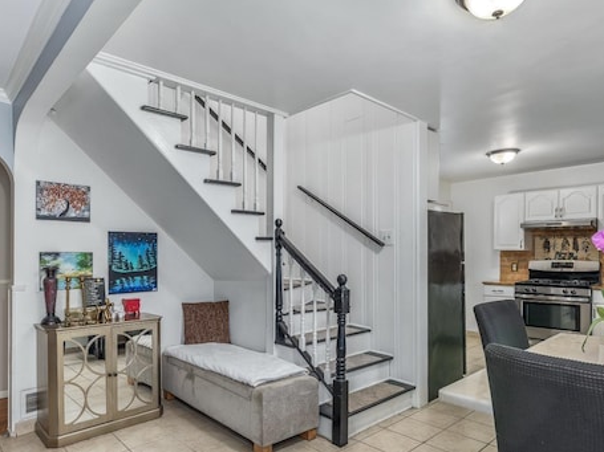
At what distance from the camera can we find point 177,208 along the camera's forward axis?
3.25m

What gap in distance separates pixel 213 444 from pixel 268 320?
976 mm

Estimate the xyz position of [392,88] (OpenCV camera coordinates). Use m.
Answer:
(0.64, -0.98, 3.01)

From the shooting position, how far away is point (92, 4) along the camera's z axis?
157 cm

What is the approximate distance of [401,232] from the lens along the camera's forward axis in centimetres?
366

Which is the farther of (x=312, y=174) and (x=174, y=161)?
(x=312, y=174)

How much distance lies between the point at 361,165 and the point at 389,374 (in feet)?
6.34

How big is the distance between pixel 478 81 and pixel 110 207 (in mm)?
3018

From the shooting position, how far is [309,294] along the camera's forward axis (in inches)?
159

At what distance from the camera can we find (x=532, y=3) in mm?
1999

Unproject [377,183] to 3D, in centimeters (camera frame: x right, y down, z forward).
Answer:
(69, -39, 386)

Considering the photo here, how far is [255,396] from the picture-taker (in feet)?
8.48

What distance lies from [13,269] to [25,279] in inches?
4.1

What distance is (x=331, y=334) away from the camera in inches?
138

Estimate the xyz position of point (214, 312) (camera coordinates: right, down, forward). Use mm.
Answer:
(-807, 795, 3761)

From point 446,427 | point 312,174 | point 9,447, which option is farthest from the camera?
point 312,174

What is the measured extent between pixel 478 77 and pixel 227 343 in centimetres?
290

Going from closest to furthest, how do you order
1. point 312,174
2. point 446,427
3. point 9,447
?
point 9,447 < point 446,427 < point 312,174

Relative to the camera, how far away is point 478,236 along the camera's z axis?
652 cm

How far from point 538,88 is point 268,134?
2.00 meters

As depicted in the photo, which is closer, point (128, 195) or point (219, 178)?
point (219, 178)

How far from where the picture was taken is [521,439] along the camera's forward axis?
109cm
